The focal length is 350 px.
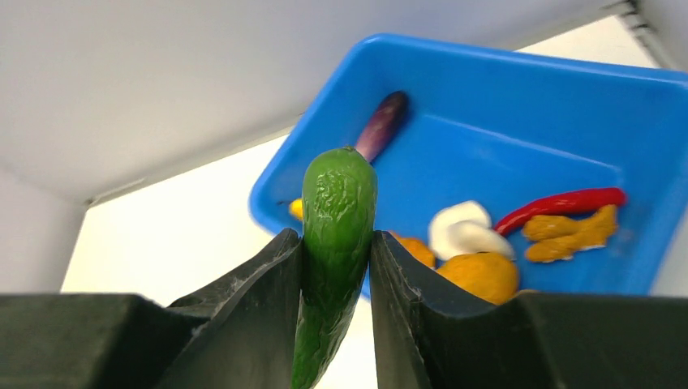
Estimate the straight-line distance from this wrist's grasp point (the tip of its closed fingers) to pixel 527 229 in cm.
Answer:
32.0

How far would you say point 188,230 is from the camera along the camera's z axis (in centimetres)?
65.1

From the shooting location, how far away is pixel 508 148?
461mm

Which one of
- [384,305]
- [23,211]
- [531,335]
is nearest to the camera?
[531,335]

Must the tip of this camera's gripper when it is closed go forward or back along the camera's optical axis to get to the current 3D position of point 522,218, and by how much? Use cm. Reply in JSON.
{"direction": "forward", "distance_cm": 24.5}

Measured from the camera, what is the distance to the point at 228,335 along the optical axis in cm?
5.5

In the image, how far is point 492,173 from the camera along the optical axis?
45.6 centimetres

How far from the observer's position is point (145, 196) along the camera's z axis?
756 mm

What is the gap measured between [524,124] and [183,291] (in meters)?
0.577

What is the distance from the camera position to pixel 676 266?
341 mm

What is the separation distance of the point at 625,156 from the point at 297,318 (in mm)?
417

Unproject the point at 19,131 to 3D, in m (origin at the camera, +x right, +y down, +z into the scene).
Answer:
(-0.603, -0.115, 0.649)

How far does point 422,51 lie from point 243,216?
0.388m

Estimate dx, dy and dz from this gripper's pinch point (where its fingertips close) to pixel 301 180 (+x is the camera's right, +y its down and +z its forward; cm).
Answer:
(-5.3, -3.6, 33.6)

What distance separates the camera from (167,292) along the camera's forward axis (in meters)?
0.603

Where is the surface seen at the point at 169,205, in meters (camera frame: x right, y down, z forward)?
(-0.350, 0.026, 0.708)

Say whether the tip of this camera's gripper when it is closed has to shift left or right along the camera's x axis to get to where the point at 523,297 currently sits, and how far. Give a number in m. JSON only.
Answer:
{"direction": "right", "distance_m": 0.020}

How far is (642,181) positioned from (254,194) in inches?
16.65

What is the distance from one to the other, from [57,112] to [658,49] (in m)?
0.934

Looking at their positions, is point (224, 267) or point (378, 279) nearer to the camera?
point (378, 279)

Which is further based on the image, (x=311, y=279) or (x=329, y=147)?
(x=329, y=147)

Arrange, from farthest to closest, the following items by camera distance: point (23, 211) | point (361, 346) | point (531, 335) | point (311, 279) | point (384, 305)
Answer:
point (23, 211) → point (361, 346) → point (311, 279) → point (384, 305) → point (531, 335)

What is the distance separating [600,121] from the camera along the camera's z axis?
366 mm

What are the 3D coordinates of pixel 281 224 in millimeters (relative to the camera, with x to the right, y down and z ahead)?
(-72, 37, 419)

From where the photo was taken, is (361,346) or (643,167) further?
(361,346)

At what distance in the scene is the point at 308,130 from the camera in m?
0.468

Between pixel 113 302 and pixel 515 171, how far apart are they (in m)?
0.479
